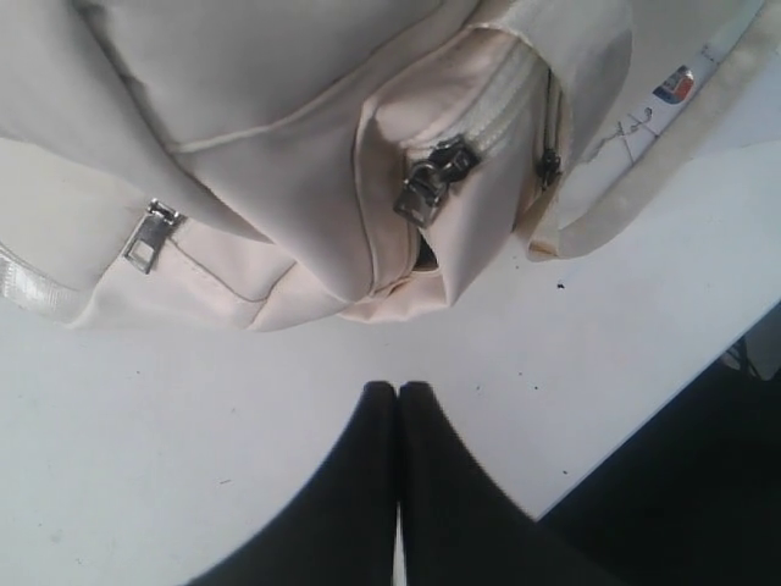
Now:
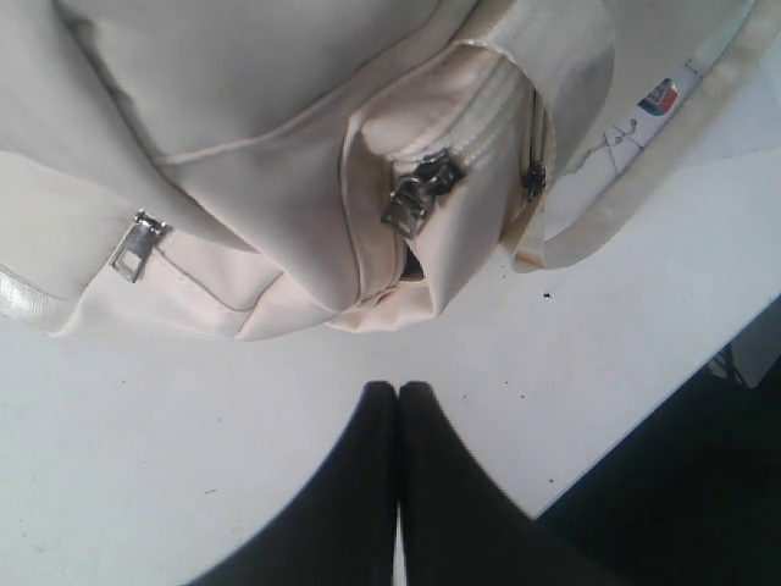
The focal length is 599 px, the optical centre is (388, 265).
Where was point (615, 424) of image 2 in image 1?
[629, 415]
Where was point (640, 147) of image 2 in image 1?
[655, 135]
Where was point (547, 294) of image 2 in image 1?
[560, 285]
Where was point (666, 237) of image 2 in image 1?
[682, 227]
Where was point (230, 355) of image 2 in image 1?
[242, 346]
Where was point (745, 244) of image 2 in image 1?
[762, 234]
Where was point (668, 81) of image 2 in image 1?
[683, 68]
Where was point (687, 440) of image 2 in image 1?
[702, 431]
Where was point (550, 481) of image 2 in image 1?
[564, 473]
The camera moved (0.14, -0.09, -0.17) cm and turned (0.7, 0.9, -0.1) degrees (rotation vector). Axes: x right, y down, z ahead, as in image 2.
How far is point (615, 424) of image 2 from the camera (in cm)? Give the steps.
In image 1: (629, 415)
Lens distortion: small
Without the rotation = (629, 415) rotated by (-0.7, -0.9, 0.1) degrees = (619, 422)
Shift in x = 619 - 615 = 4 px, too small to triangulate
Depth: about 28.9 cm
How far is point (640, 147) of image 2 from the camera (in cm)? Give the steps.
In image 1: (655, 135)
Lens distortion: small
Without the rotation = (655, 135) rotated by (-0.7, -0.9, 0.1) degrees = (643, 144)
Shift in x = 643 - 640 = 3 px, too small to triangulate
Depth: about 32.2 cm
